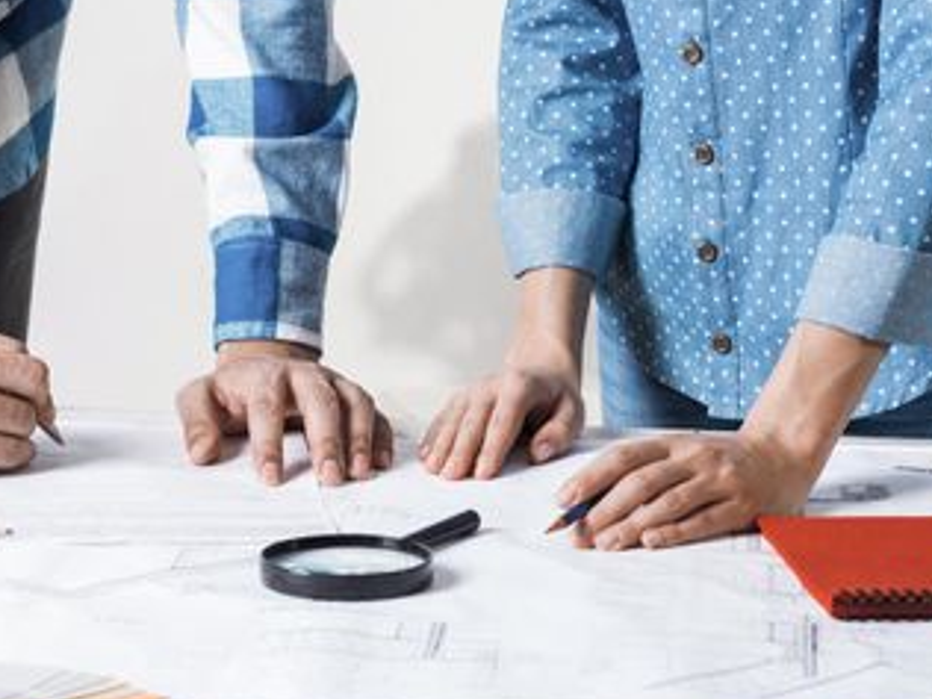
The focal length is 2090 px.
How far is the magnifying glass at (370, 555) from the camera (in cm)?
120.2
